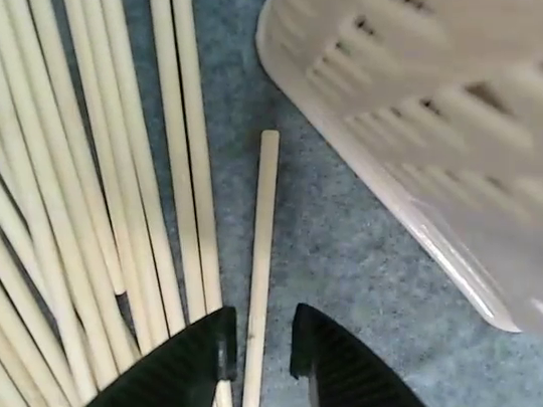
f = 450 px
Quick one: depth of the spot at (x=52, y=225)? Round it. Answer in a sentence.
The spot at (x=52, y=225) has a depth from the camera of 13 cm.

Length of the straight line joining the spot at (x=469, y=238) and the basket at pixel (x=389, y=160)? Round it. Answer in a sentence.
The distance of the spot at (x=469, y=238) from the basket at pixel (x=389, y=160) is about 3 cm.

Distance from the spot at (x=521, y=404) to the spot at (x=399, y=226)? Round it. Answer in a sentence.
The vector from the spot at (x=399, y=226) to the spot at (x=521, y=404) has a length of 8 cm.

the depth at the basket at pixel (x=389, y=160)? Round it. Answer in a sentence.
The depth of the basket at pixel (x=389, y=160) is 13 cm.

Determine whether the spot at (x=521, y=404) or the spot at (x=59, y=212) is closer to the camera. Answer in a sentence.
Looking at the spot at (x=521, y=404) and the spot at (x=59, y=212), the camera sits closer to the spot at (x=59, y=212).

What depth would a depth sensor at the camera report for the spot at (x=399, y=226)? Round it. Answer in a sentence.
The range from the camera to the spot at (x=399, y=226) is 14 cm.

